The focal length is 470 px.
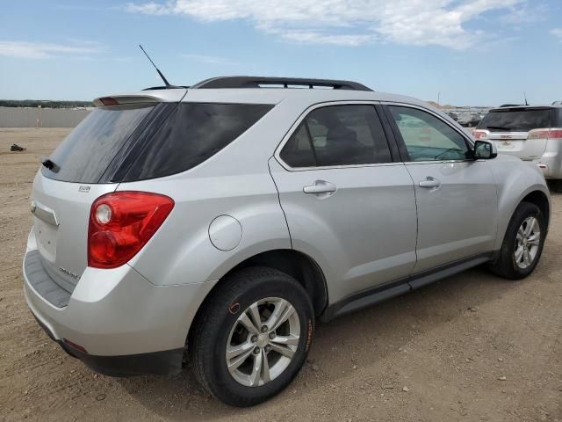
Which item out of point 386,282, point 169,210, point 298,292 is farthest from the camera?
point 386,282

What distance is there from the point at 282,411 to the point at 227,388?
36cm

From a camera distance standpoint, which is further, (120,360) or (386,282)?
(386,282)

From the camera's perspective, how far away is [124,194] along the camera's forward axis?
7.05 ft

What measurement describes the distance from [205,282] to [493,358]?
2076 mm

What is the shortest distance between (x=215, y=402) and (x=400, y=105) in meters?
2.38

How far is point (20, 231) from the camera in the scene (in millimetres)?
5938

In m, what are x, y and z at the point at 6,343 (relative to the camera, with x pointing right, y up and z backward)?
(-1.89, -0.91, -3.23)

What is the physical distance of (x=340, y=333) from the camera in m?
3.47

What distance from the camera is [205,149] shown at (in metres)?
2.41

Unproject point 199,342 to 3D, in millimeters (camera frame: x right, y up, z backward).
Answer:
(-406, -656, -2338)

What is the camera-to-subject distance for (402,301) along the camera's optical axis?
4.02 metres

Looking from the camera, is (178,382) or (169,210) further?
(178,382)

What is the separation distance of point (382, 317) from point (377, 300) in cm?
64

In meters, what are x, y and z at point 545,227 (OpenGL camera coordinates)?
(2.64, -0.16, -4.66)

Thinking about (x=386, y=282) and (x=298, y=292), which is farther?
(x=386, y=282)

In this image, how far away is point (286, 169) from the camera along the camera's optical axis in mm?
2623

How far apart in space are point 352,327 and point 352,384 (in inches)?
30.1

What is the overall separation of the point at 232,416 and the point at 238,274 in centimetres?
79

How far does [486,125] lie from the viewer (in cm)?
921

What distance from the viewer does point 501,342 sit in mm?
3316

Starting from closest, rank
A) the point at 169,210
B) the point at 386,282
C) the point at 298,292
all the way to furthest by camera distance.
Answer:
1. the point at 169,210
2. the point at 298,292
3. the point at 386,282

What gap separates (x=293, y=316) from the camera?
2.66 meters
